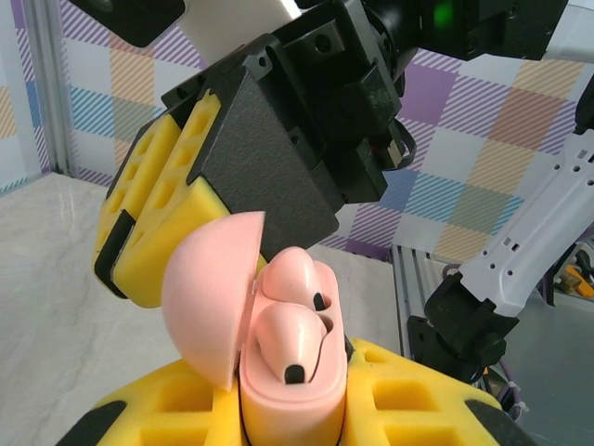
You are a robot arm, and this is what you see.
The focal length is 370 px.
Depth estimate for the pale pink round charging case at (292, 395), please.
5.9 centimetres
So is the spot at pixel (121, 314) further from the camera than 30 centimetres, would you say?
Yes
Can you tell how far the spot at pixel (241, 166) is from the camera?
9.8 centimetres
The spot at pixel (540, 308) or the spot at pixel (223, 186): which one is nearer the camera?
The spot at pixel (223, 186)
In this photo, does the spot at pixel (127, 381) lie less than 90 centimetres from the point the shot was taken from?
Yes
